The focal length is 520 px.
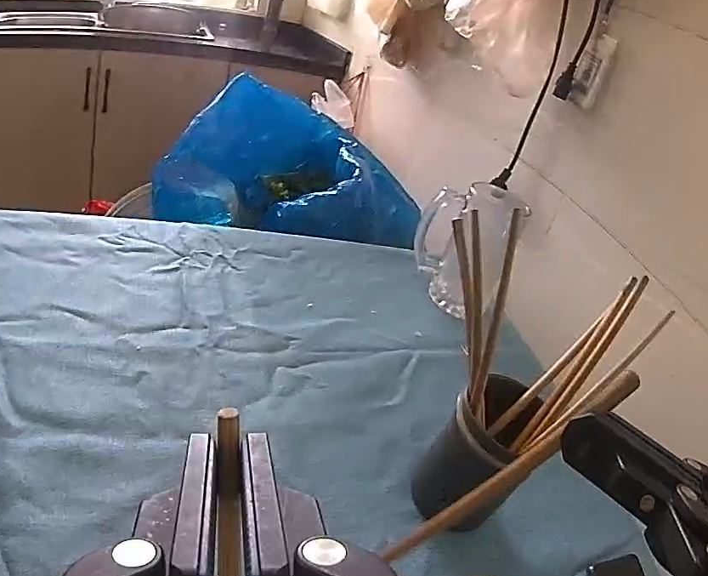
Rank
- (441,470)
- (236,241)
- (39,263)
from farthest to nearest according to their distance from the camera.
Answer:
(236,241)
(39,263)
(441,470)

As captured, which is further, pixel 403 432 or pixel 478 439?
pixel 403 432

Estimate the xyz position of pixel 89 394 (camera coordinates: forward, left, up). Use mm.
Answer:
(358, 201, -82)

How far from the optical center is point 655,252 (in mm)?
586

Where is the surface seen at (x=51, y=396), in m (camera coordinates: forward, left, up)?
(0.340, 0.225, -0.082)

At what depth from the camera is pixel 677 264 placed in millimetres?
554

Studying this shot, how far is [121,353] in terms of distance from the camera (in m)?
0.404

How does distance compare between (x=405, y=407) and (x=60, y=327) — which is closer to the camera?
(x=60, y=327)

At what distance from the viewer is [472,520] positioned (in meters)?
0.368

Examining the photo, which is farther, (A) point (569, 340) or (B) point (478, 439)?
(A) point (569, 340)

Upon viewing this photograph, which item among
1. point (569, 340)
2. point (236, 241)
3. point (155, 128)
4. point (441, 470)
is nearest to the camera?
point (441, 470)

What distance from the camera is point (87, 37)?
3.806ft

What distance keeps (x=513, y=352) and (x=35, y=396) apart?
520 mm

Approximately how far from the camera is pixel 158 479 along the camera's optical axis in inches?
12.71

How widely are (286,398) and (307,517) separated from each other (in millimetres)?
349

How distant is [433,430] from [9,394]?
0.362 metres

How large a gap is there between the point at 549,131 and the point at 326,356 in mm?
534

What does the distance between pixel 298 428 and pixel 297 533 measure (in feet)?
1.096

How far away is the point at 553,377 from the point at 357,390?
0.181m

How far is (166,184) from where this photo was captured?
73.7 centimetres

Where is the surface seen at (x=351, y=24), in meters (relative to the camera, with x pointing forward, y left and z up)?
(1.442, -0.029, 0.791)

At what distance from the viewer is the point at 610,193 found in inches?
25.80

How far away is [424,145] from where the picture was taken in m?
1.100
